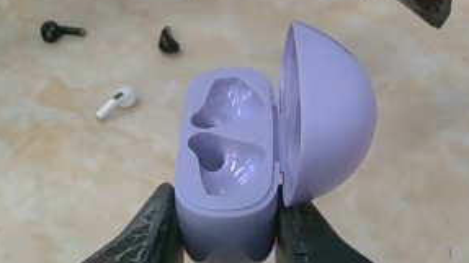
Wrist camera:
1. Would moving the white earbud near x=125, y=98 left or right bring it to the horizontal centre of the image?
right
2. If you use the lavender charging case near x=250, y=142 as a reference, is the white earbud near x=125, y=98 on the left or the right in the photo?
left
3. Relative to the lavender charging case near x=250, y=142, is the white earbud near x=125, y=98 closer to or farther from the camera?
farther
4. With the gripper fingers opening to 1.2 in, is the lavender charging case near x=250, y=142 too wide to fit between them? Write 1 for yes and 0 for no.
1
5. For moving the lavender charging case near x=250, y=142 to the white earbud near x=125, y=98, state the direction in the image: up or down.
up
